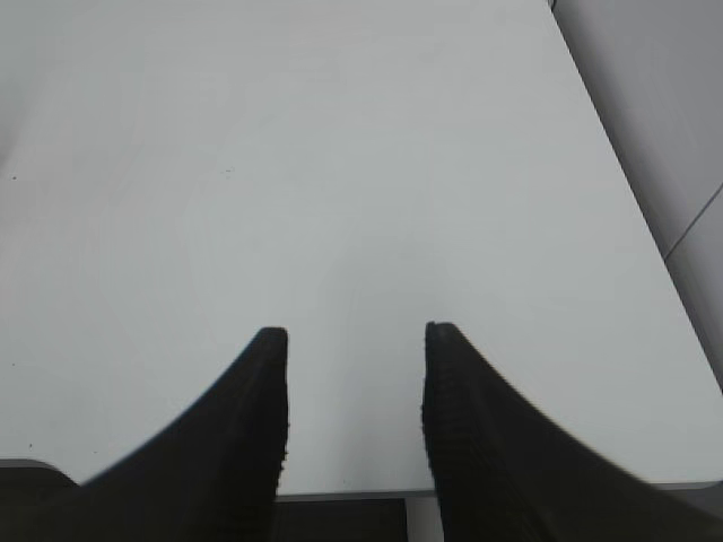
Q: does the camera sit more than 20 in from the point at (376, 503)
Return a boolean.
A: False
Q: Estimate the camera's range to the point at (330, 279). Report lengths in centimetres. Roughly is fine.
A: Depth: 38 cm.
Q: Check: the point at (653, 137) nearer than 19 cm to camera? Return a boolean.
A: False
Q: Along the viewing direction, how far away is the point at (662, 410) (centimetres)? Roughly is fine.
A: Depth: 33 cm.
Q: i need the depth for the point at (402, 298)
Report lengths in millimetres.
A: Estimated at 369 mm.
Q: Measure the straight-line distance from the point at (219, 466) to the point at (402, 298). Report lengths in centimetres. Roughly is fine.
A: Around 30 cm, point to point.
